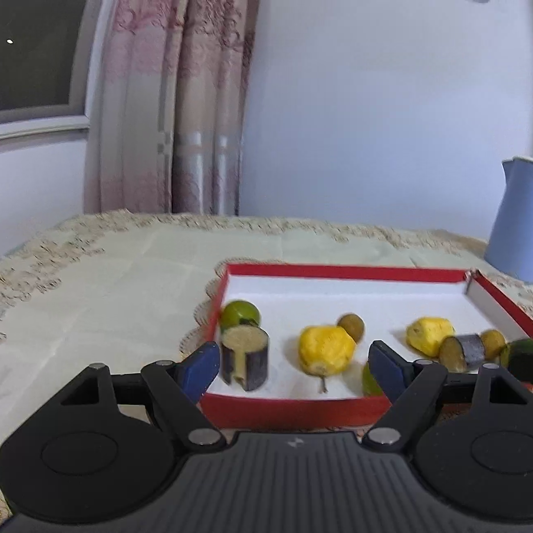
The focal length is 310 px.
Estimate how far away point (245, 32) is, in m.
0.97
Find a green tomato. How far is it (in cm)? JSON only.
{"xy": [239, 311], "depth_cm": 24.5}
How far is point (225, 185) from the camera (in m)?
1.10
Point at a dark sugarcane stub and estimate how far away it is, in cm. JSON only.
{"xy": [244, 345], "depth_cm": 20.0}
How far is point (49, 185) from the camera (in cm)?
63.8
